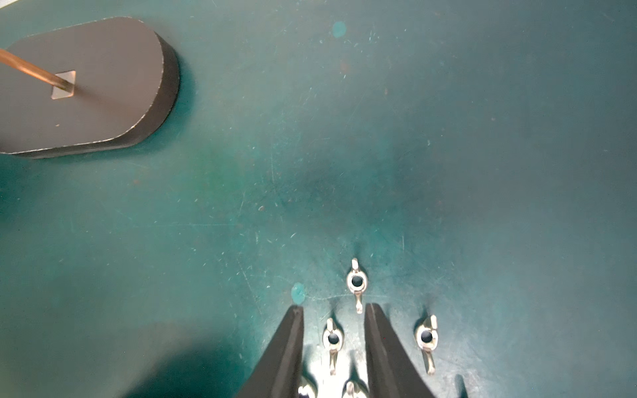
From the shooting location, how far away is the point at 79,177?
0.766ft

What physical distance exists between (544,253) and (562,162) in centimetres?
6.7

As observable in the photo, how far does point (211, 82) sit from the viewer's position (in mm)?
224

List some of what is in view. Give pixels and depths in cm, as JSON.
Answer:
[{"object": "matte green mat", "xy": [345, 172], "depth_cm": 19.1}]

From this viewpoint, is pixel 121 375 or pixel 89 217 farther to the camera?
pixel 89 217

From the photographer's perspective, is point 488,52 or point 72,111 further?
point 72,111

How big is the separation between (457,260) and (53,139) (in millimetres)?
376

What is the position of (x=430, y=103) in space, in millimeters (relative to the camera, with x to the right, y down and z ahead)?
(95, -74, 189)

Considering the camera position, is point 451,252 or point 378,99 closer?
point 451,252

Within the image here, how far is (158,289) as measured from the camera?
0.669 feet

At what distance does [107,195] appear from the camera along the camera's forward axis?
22.7 centimetres

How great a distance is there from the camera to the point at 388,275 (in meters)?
0.175

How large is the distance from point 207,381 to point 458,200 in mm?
244

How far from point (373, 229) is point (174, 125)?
0.216m

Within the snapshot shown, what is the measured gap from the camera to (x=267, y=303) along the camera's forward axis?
0.185m

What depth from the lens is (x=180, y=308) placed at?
19.7 cm

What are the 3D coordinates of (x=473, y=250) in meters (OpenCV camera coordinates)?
(0.118, 0.037, 0.169)

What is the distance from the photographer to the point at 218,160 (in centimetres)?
21.0
